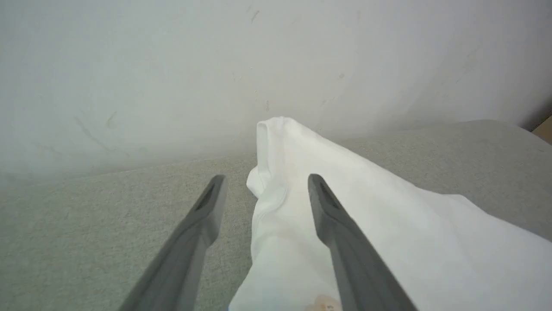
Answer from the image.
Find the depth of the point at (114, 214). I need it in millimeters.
Roughly 194 mm.
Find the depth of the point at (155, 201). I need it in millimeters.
Roughly 209 mm.
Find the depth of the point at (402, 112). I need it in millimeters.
Roughly 446 mm.
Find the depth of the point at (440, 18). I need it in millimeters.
Roughly 309 mm.
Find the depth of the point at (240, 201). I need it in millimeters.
Roughly 214 mm.
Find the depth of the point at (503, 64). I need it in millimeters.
Roughly 420 mm.
